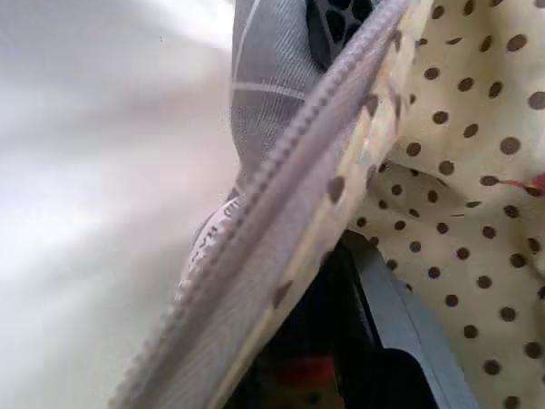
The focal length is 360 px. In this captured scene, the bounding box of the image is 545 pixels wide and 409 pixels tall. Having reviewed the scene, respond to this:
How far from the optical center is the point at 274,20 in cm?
6.7

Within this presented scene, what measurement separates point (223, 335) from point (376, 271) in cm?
3.2

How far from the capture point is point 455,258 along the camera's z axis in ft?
0.286

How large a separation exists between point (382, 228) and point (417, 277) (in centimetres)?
1.5

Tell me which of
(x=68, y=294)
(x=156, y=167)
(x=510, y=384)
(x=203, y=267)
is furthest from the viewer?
(x=156, y=167)

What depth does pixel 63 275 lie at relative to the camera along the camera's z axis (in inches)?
5.68

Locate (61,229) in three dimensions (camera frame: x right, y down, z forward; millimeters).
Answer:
(-90, 11, 151)

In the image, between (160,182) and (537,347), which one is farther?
(160,182)

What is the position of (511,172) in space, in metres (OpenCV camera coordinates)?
(0.052, -0.007, 0.078)

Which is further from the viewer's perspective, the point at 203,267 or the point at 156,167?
the point at 156,167

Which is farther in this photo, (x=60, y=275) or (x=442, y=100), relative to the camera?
(x=60, y=275)

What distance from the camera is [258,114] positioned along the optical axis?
7.3 cm

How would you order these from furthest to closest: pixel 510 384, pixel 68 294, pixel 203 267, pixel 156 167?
pixel 156 167 → pixel 68 294 → pixel 510 384 → pixel 203 267

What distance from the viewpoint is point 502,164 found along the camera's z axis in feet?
0.257

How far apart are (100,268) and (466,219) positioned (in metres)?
0.143

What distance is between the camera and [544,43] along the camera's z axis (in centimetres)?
7.4

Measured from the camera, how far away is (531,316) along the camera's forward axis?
0.077 m

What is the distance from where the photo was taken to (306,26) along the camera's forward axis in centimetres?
6.7

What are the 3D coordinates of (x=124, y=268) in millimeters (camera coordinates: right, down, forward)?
(-68, 30, 163)

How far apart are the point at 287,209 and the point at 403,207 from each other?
0.051m

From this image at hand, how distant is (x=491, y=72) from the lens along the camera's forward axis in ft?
0.258
